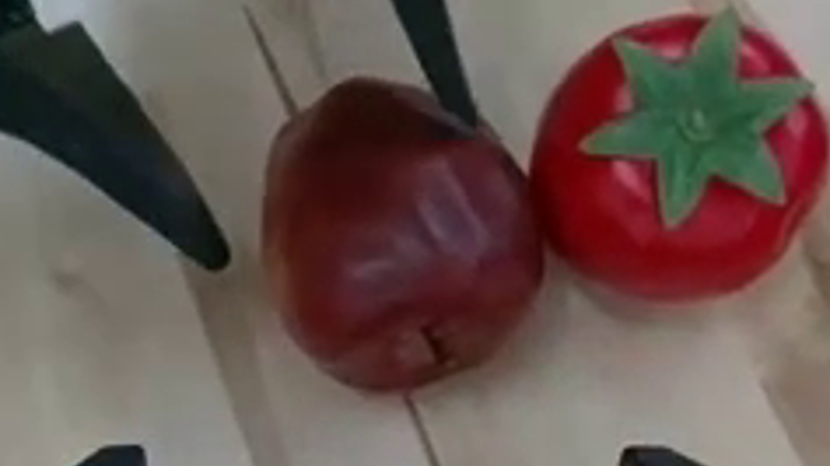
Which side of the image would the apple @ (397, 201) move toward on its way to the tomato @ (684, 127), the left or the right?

Right.

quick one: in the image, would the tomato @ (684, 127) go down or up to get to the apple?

Down.

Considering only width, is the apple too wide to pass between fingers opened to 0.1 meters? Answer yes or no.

No.

